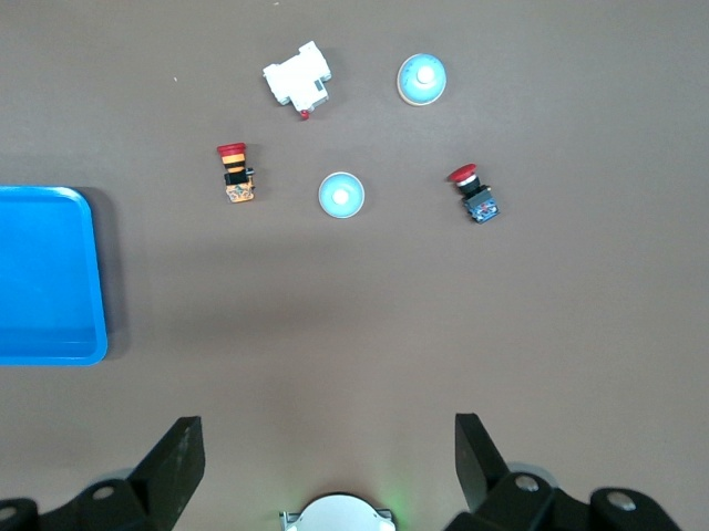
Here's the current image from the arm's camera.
Depth reading at the point at x=61, y=492?

0.720 m

So how far away from us is the point at x=315, y=393 in this picture?

0.677 m

How far from the camera would you say the point at x=212, y=180 is?

0.604 m

What's the range from the camera to the point at x=257, y=37?

0.562 m

Let me check the distance from the point at x=26, y=242 to the point at x=212, y=180.

0.292 m

